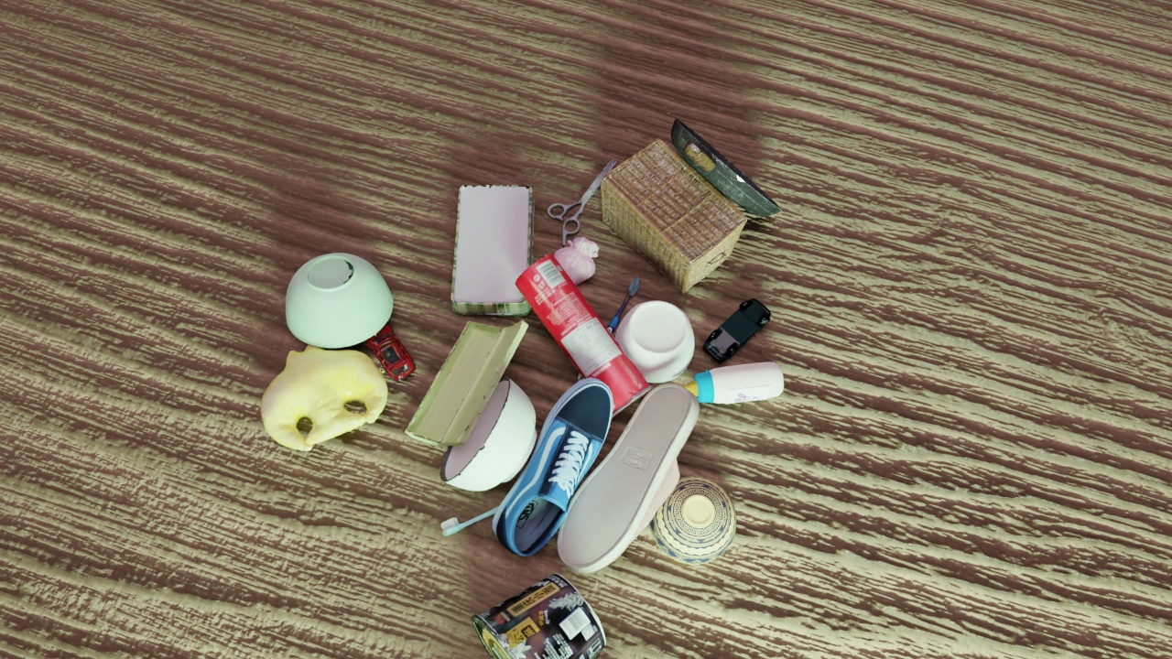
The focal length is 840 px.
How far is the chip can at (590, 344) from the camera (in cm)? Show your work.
Opposite edges: (529, 266), (631, 403)
True size across the line of sight: about 23.4 cm
Apparent size = sqrt((631 - 529)^2 + (403 - 266)^2) = 171 px
Depth = focal length * true size / apparent size = 840 * 23.4 / 171 = 114.9 cm
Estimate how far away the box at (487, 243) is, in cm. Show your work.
Opposite edges: (495, 185), (489, 315)
True size across the line of sight: about 19.2 cm
Apparent size = sqrt((495 - 489)^2 + (315 - 185)^2) = 130 px
Depth = focal length * true size / apparent size = 840 * 19.2 / 130 = 124.1 cm
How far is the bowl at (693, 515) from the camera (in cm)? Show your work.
Opposite edges: (721, 487), (670, 557)
True size across the line of sight: about 11.1 cm
Apparent size = sqrt((721 - 670)^2 + (557 - 487)^2) = 87 px
Depth = focal length * true size / apparent size = 840 * 11.1 / 87 = 107.2 cm
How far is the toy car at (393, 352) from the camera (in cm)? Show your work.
Opposite edges: (377, 332), (407, 377)
True size across the line of sight: about 7.5 cm
Apparent size = sqrt((407 - 377)^2 + (377 - 332)^2) = 54 px
Depth = focal length * true size / apparent size = 840 * 7.5 / 54 = 116.7 cm
